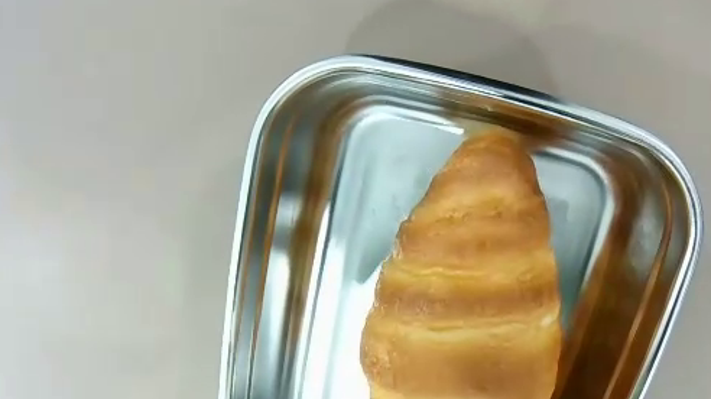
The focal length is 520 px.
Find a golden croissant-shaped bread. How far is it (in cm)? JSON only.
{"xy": [461, 339], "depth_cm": 15.6}
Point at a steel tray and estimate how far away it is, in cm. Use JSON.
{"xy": [353, 138], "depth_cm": 18.5}
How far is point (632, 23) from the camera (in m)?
0.163
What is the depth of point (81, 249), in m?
0.217
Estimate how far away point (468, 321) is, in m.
0.155
